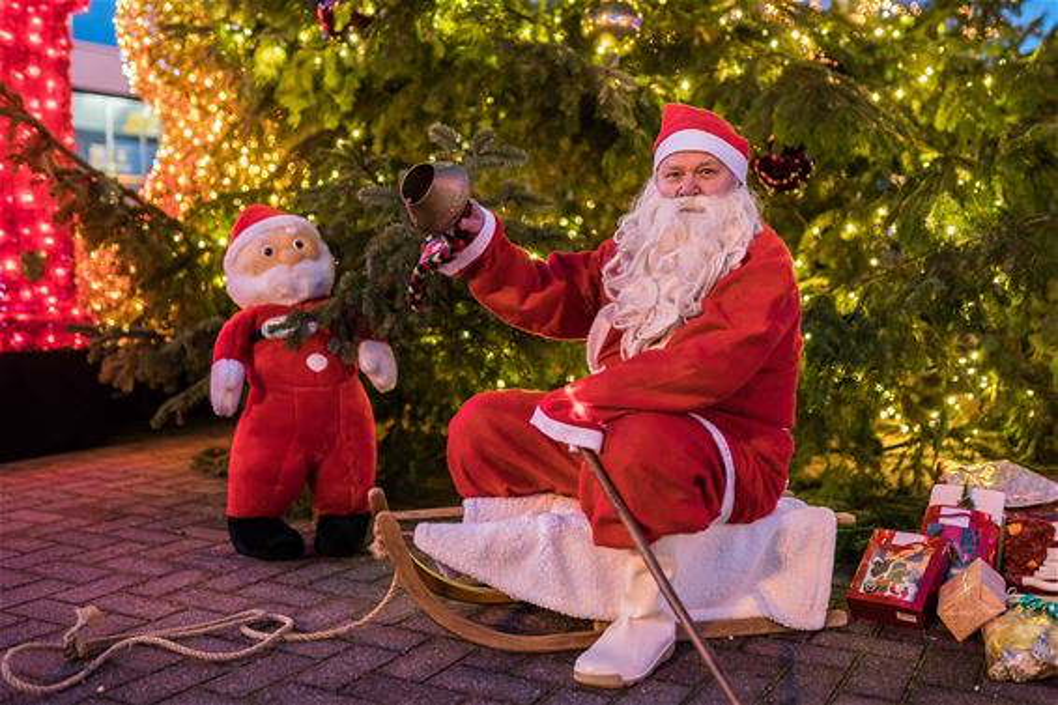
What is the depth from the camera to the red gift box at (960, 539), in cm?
355.3
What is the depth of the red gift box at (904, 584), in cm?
339.6
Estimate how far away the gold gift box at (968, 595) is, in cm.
321.1
